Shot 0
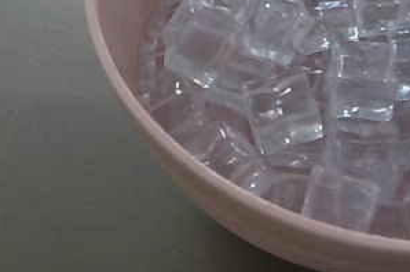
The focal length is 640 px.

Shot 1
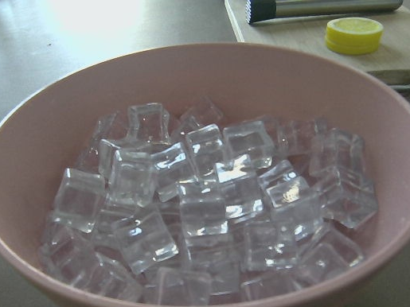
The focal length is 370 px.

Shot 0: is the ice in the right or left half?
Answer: Right.
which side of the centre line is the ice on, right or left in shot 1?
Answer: Left.
